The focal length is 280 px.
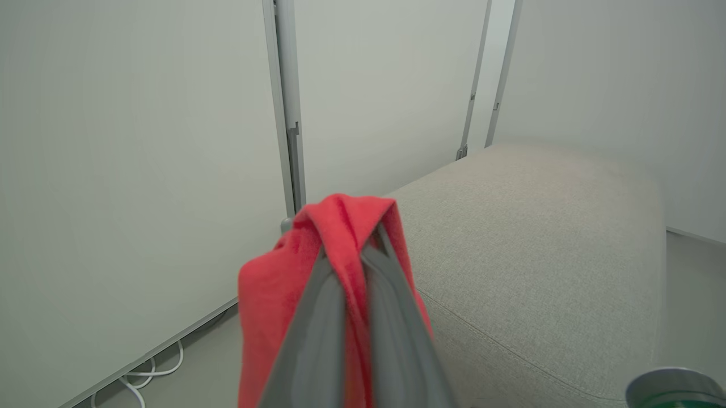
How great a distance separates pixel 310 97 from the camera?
0.720m

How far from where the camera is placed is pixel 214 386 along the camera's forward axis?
607mm

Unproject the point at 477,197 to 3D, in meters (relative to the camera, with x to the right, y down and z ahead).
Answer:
(0.262, 0.005, 0.636)

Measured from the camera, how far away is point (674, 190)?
101.4cm

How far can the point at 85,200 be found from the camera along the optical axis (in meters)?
0.437

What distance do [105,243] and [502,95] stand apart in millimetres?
1563

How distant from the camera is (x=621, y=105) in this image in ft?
3.377

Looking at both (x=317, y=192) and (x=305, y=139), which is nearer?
(x=305, y=139)

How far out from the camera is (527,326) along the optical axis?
35.6 centimetres

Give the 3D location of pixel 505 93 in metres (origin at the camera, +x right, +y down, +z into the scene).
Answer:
(0.694, -0.499, 1.346)

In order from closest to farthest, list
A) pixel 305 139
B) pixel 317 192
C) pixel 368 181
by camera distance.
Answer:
pixel 305 139 → pixel 317 192 → pixel 368 181

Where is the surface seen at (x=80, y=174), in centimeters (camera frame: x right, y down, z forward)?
(-45.3, -3.4, 42.3)

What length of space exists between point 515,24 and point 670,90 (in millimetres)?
633

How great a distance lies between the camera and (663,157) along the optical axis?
0.999m

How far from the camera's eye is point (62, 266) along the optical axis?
1.429 ft

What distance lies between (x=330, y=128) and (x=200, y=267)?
49.0cm

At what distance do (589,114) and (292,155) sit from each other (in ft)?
3.956

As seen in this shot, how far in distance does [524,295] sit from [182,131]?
2.120 ft

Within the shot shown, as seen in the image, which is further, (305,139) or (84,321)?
(305,139)

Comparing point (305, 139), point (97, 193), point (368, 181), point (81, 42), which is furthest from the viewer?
point (368, 181)

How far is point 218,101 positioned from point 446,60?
3.034 feet

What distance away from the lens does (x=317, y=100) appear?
29.09 inches

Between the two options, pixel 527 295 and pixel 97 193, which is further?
pixel 97 193
